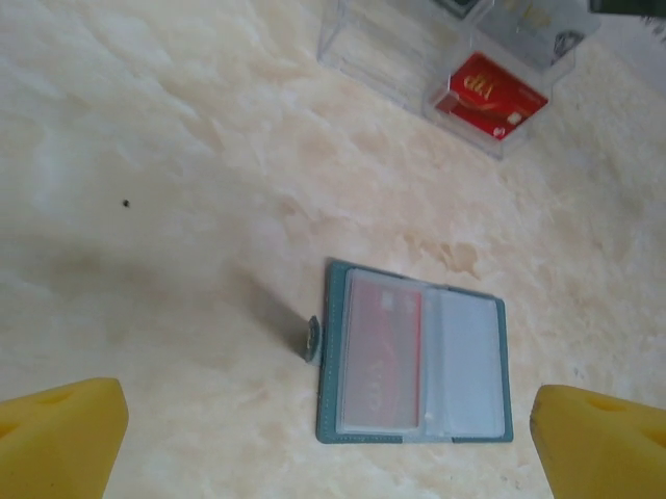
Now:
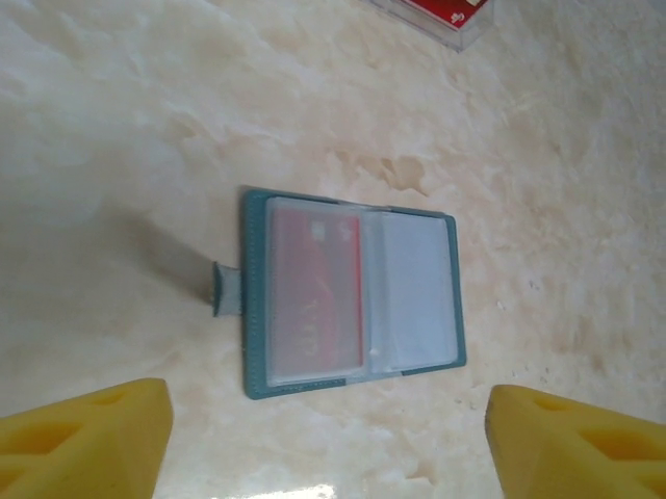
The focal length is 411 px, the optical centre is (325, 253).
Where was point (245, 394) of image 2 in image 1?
[316, 437]
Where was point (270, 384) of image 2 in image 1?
[338, 431]
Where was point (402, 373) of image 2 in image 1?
[452, 440]
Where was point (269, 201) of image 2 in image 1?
[349, 271]
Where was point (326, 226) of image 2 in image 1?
[394, 297]
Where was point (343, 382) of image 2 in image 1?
[400, 439]
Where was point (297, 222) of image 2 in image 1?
[370, 292]
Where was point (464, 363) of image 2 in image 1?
[511, 440]
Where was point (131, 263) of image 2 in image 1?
[239, 312]
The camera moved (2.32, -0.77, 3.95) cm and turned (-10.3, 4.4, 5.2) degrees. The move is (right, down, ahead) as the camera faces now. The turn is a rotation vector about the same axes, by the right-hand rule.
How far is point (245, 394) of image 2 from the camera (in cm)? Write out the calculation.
Match in image 1: (316, 437)
Lens distortion: small
Without the rotation = (316, 437) rotated by (10.3, -4.4, -5.2) degrees = (298, 356)
Parallax in x = 298 - 245 = 53 px
Pixels from centre = 298 - 325 = -27 px
Depth = (focal length × move right - pixels from centre × move ahead) / parallax = (411 × 2.32 - (-27) × 3.95) / 53 = (953.52 - (-106.65)) / 53 = 1060.17 / 53 = 20.0 cm
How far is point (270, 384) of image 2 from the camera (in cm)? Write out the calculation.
Match in image 1: (338, 431)
Lens distortion: small
Without the rotation = (338, 431) rotated by (10.3, -4.4, -5.2) degrees = (318, 348)
Parallax in x = 318 - 270 = 48 px
Pixels from centre = 318 - 325 = -7 px
Depth = (focal length × move right - pixels from centre × move ahead) / parallax = (411 × 2.32 - (-7) × 3.95) / 48 = (953.52 - (-27.65)) / 48 = 981.17 / 48 = 20.4 cm
